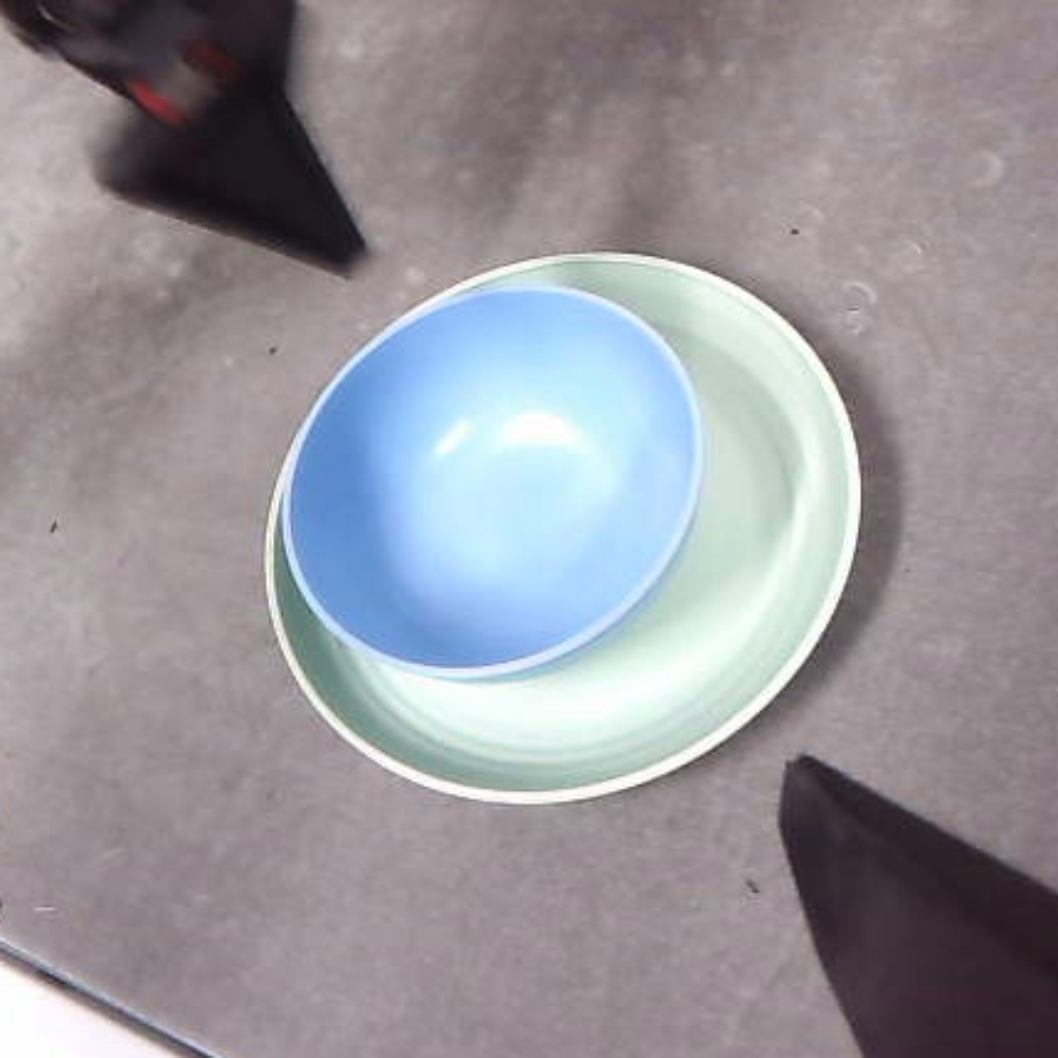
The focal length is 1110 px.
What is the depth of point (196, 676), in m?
0.421
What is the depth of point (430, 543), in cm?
40.2
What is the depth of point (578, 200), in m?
0.450
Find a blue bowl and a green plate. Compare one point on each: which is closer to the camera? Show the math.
Blue bowl: at (489, 472), depth ~ 41.0 cm
Green plate: at (763, 556), depth ~ 35.7 cm
Compare the depths: 35.7 < 41.0
Closer to the camera: green plate
